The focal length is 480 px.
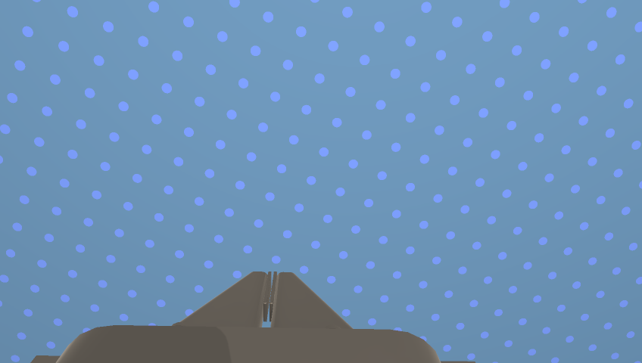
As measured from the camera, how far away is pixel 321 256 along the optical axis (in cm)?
27.4

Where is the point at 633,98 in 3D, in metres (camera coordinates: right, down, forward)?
(0.165, -0.044, 0.252)

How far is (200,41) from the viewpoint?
0.23 meters

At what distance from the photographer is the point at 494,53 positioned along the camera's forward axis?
242 millimetres

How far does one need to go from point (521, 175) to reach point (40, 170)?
260 millimetres

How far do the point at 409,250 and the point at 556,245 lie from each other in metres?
0.09

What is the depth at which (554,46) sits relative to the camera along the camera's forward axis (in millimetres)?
242

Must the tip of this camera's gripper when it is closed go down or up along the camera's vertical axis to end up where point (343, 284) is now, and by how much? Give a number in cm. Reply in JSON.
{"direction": "down", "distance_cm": 2.8}

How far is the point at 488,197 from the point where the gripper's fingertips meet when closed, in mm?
156

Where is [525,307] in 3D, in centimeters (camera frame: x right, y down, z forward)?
(12.5, 7.7, 29.0)

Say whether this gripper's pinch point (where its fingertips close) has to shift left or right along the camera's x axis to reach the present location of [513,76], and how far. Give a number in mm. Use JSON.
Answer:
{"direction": "right", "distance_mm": 116}

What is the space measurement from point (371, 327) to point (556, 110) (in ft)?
0.54

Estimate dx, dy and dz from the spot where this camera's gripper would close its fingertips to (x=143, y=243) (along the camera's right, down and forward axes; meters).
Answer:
(-0.084, 0.002, 0.108)

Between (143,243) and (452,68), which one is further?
(143,243)

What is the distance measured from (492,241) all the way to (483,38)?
0.375 ft

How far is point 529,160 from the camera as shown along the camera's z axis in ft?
0.85

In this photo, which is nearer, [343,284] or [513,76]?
[513,76]

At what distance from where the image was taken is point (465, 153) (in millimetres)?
258

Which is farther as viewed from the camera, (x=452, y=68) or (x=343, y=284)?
(x=343, y=284)

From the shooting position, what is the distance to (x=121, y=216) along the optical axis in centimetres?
26.2

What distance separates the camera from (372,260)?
0.28 metres

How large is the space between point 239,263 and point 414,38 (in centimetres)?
15.6

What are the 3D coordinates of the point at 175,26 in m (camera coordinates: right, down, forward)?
(-0.071, -0.076, 0.232)

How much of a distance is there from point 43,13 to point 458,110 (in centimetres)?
21.1

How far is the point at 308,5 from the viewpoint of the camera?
23.1 centimetres
